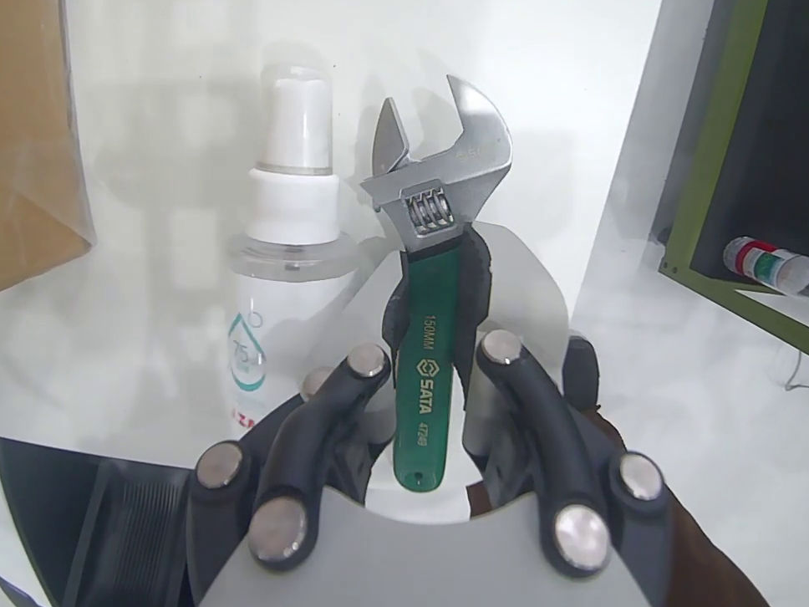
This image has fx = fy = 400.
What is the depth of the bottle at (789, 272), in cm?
60.0
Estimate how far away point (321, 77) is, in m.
0.126
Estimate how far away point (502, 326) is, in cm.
9.6
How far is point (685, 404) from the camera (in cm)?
89.6
